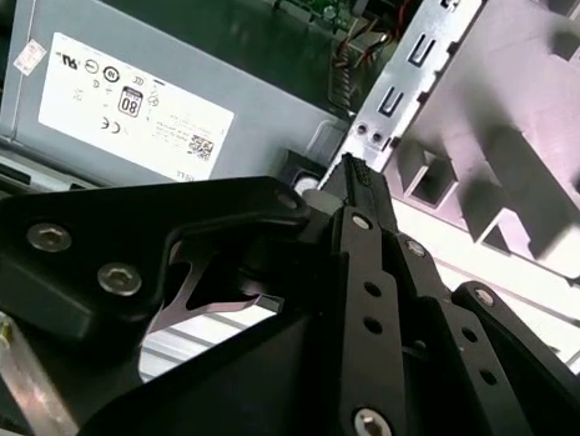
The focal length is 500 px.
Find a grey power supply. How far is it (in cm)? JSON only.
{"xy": [160, 85], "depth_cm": 20.5}
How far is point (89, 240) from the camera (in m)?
0.080
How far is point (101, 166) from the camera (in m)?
0.225
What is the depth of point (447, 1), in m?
0.170
